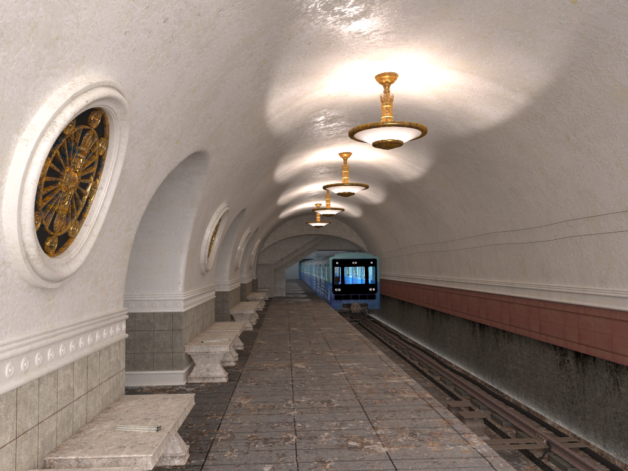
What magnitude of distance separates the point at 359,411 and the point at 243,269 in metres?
13.8

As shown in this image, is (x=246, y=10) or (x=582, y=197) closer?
(x=246, y=10)

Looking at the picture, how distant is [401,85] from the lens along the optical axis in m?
7.38

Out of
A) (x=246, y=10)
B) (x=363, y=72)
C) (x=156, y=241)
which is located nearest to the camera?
(x=246, y=10)

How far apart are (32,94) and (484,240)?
9.86 metres

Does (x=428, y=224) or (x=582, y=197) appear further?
(x=428, y=224)

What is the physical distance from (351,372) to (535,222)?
12.4 feet

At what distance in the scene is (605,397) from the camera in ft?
24.1

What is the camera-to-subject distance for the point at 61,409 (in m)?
3.35

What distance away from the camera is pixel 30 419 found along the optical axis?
294 centimetres

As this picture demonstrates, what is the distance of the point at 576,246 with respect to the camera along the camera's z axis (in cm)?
771

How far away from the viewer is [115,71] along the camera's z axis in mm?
3110

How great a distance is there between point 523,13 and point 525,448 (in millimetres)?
5551

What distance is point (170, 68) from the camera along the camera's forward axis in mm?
3768

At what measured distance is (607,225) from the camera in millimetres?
6854

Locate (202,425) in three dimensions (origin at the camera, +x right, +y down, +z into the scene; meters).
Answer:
(-1.11, 1.89, 5.42)

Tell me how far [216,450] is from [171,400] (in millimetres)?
666

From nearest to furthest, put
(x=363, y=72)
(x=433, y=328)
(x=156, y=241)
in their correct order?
(x=363, y=72)
(x=156, y=241)
(x=433, y=328)

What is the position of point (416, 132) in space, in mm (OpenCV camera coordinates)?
(1273, -1288, 6778)

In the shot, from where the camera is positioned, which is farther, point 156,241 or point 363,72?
point 156,241

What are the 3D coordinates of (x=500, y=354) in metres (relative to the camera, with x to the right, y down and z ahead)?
(3.74, 2.38, 10.91)

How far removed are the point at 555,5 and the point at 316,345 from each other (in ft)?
24.9

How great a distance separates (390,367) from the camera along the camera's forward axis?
27.5ft
